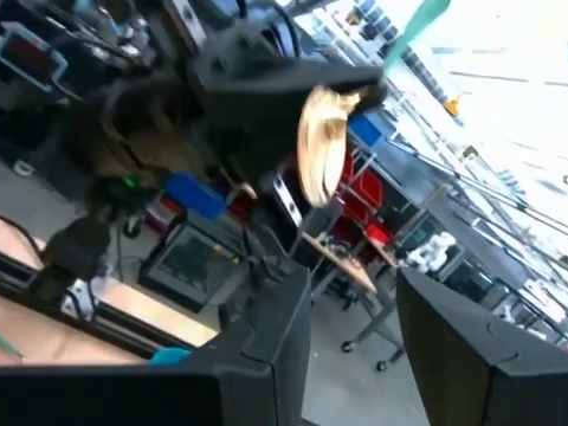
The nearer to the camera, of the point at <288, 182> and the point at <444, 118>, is the point at <288, 182>.
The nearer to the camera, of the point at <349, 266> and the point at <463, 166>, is the point at <349, 266>.
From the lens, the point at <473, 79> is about 4.44 m away.
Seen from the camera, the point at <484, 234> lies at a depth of 4.69 m.
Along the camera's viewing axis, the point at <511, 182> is 4.59 m out.
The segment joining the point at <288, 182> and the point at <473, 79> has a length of 5.03 m.
